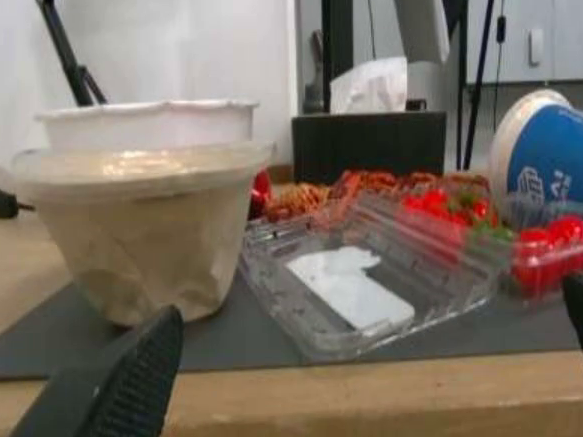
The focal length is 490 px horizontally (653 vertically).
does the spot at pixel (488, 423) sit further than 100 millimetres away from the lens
yes
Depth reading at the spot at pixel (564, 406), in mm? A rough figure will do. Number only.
172
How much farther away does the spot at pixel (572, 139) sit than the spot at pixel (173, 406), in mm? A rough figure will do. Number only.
151
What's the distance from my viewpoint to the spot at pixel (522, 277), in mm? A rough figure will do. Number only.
255
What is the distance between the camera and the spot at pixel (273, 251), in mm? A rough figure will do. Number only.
352
